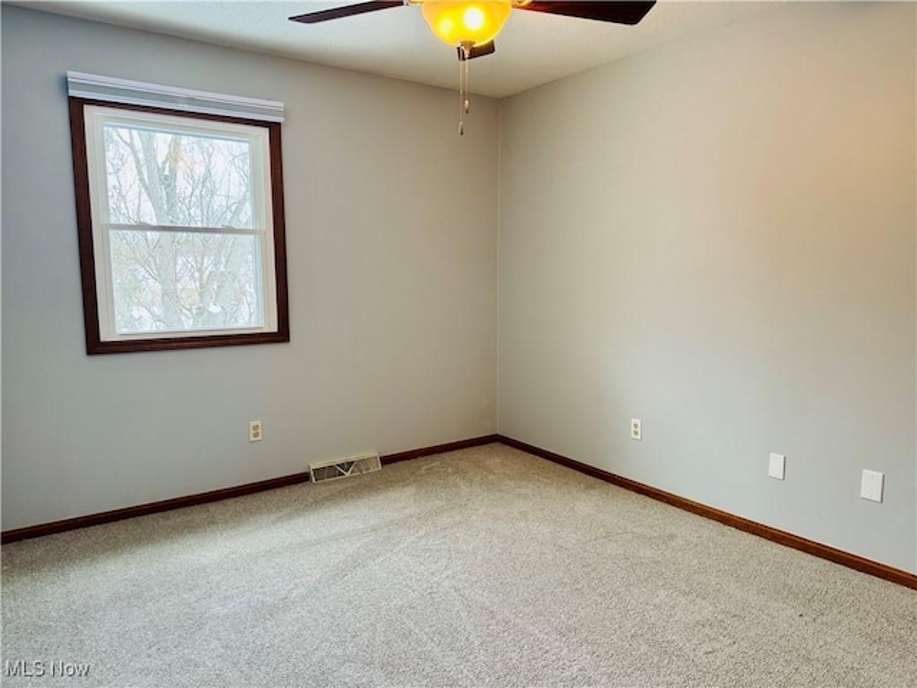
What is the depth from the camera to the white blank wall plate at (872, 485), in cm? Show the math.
Opposite edges: (872, 470), (872, 501)
True size parallel to the image plane ≈ 13.0 cm
Size in pixels = 501 - 470 = 31 px
Focal length ≈ 590 px
Distance from the camera = focal length * true size / size in pixels = 590 * 13.0 / 31 = 247.4 cm
